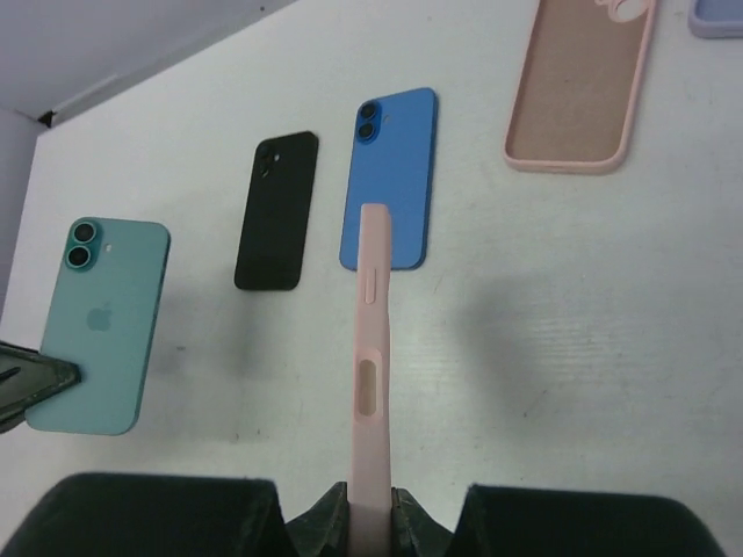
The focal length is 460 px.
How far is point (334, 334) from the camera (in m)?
0.33
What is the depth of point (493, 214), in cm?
28.4
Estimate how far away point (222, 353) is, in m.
0.38
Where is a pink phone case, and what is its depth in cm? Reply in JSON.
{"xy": [369, 480], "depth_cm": 10.3}
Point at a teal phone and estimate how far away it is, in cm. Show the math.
Location: (101, 318)
Opposite edges: (78, 432), (119, 219)
Span in pixels = sqrt((119 - 78)^2 + (432 - 219)^2) = 217 px
Real span: about 13.3 cm
Depth = focal length * real span / span in pixels = 460 * 13.3 / 217 = 28.2 cm
